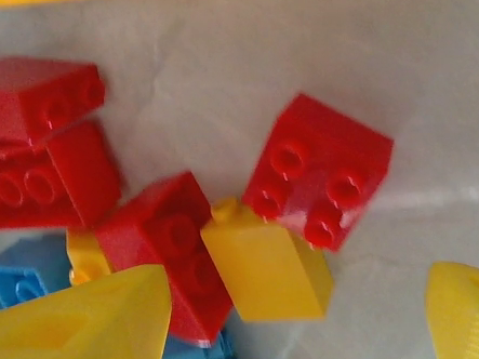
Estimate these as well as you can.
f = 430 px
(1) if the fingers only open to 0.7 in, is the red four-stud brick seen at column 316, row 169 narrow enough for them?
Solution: No
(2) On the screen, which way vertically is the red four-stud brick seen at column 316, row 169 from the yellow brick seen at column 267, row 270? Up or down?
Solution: up
